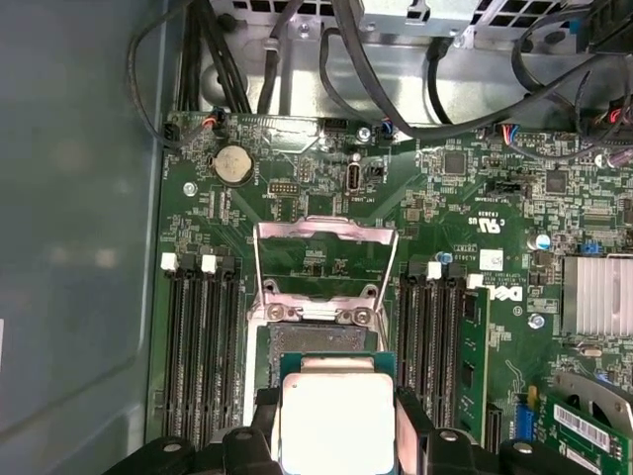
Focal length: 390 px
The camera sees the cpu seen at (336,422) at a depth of 14.5 cm.
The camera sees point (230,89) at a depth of 23.0 cm.
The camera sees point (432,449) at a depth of 10.1 cm.
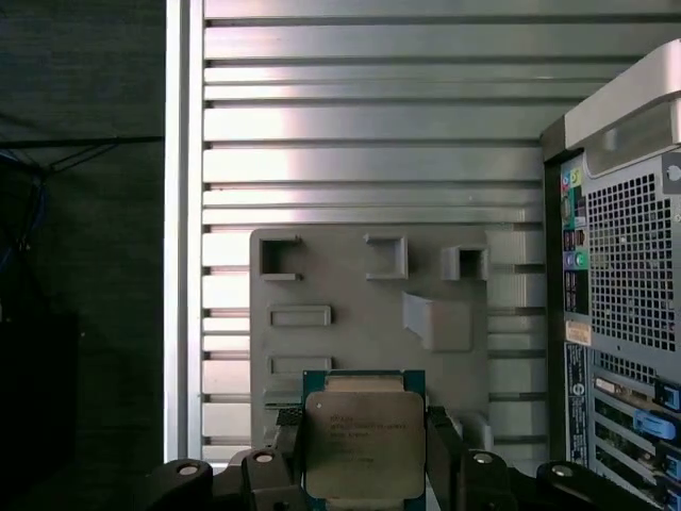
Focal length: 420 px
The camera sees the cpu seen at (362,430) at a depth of 15.0 cm.
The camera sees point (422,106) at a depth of 39.9 cm.
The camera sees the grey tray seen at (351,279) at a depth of 38.9 cm.
